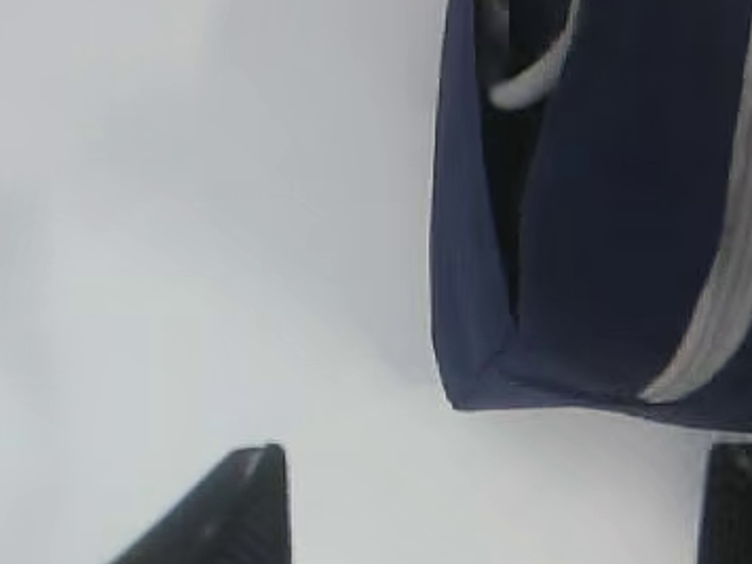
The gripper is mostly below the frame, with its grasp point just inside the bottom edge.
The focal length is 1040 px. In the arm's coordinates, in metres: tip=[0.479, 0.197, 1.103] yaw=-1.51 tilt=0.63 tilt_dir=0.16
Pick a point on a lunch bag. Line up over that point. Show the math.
Lunch bag: pixel (729, 89)
Spot straight below the gripper: (539, 527)
Gap right in the picture ≈ 0.050 m
Gap up in the picture ≈ 0.106 m
Picture right, in the arm's axes = (cos(yaw), sin(yaw)) = (cos(-1.51), sin(-1.51)) = (0.061, -0.998)
Picture up, in the arm's axes = (-sin(yaw), cos(yaw)) = (0.998, 0.061)
Move = gap right × picture right + gap up × picture up = 0.050 × (0.061, -0.998) + 0.106 × (0.998, 0.061) = (0.109, -0.043) m
Goal = tip + move = (0.479, 0.197) + (0.109, -0.043) = (0.588, 0.154) m
Distance to move = √(0.109² + (-0.043)²) = 0.117 m
Lined up before moving (within 0.02 m)? 0.117 ≥ 0.02, so no
